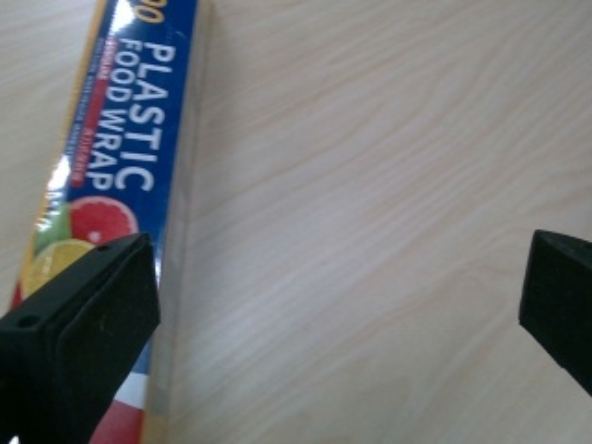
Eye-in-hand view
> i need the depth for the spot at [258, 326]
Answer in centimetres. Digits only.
19.5
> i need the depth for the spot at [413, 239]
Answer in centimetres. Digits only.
22.9
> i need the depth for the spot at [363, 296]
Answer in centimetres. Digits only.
21.0
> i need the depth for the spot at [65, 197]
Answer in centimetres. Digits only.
15.6
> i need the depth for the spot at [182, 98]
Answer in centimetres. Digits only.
18.7
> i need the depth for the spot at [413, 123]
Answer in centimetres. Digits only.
26.8
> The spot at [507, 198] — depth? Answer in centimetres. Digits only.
25.2
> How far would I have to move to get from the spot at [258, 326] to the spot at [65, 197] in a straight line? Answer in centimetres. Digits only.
10.2
